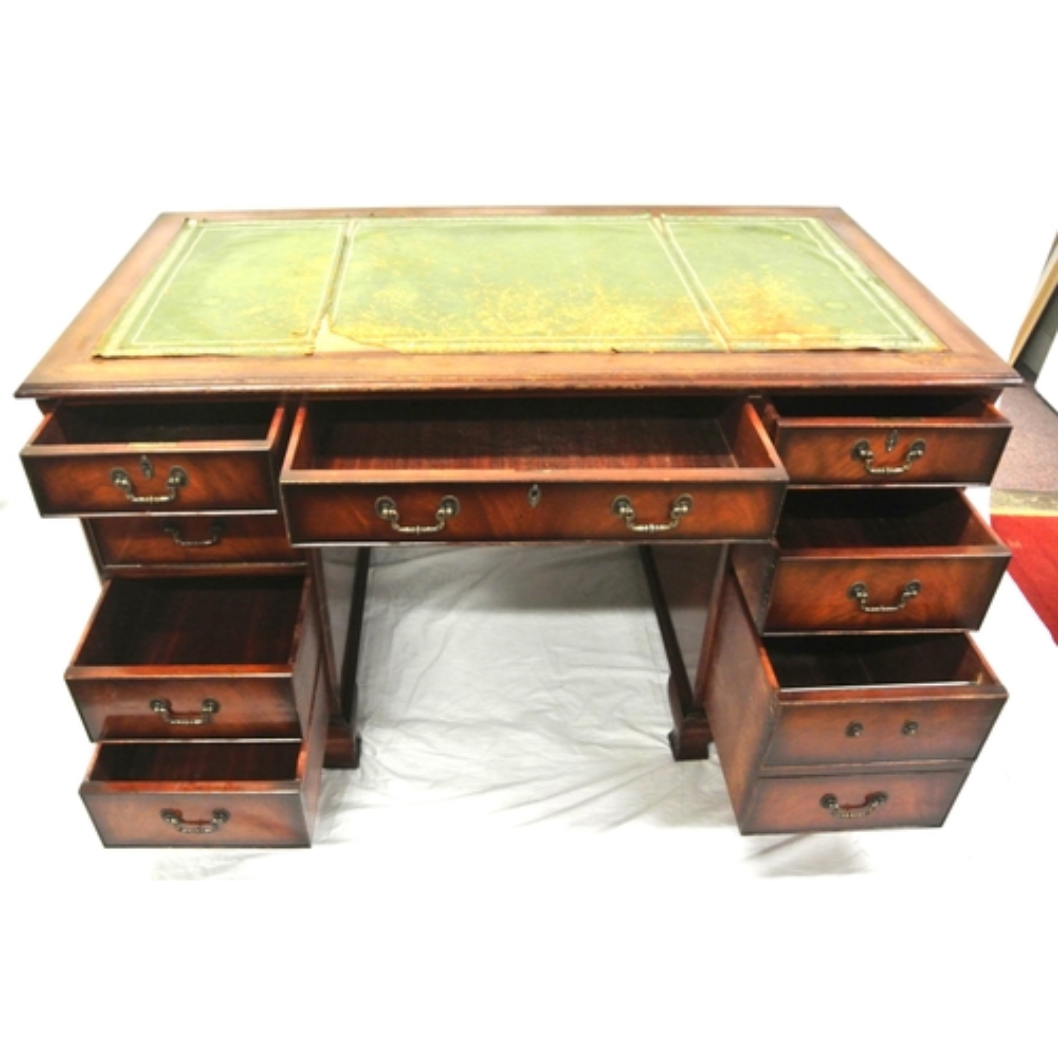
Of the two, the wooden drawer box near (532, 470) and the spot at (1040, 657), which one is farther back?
the spot at (1040, 657)
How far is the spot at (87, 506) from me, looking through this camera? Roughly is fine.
172 centimetres
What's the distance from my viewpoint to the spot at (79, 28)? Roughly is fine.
214 centimetres
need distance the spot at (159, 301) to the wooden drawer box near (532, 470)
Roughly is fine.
60 centimetres
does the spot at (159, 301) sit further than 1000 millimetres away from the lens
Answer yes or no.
yes
